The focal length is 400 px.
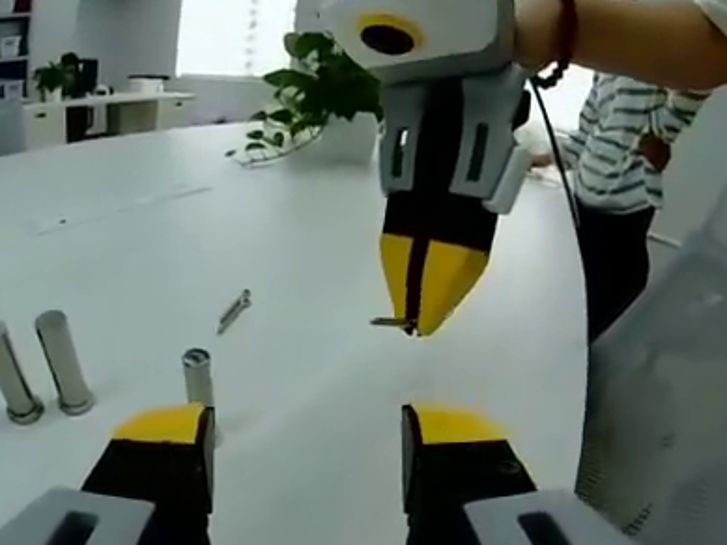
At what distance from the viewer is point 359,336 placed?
318 mm

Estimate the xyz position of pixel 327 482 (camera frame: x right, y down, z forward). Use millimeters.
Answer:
(-15, 114, 192)

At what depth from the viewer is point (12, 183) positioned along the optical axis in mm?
496

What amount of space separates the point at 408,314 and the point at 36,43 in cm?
554.0

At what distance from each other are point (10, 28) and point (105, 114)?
79.74 inches

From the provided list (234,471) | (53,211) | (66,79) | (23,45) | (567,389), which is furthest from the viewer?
(23,45)

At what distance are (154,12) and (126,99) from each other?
2029 millimetres

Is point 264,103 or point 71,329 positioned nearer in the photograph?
point 71,329

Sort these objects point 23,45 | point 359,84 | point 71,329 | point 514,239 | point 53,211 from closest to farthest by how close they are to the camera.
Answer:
point 71,329, point 53,211, point 514,239, point 359,84, point 23,45

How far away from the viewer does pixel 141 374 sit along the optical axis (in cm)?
22.9

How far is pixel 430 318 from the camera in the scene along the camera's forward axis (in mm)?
180

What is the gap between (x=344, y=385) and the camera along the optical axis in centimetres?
26.5

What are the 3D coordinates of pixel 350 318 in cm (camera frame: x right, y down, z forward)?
(-1.1, 3.9, 34.0)

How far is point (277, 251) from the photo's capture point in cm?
43.4

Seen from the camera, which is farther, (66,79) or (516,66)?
(66,79)

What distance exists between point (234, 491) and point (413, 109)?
21.6 centimetres

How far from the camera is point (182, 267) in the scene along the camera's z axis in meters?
0.363

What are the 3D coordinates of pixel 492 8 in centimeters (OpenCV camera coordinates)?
(5.7, -10.4, 12.9)

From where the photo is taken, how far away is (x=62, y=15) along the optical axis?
121.28 inches

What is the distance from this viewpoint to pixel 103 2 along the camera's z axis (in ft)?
11.402

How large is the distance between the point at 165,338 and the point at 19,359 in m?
0.118

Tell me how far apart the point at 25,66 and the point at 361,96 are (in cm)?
496.1

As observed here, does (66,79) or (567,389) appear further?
(66,79)
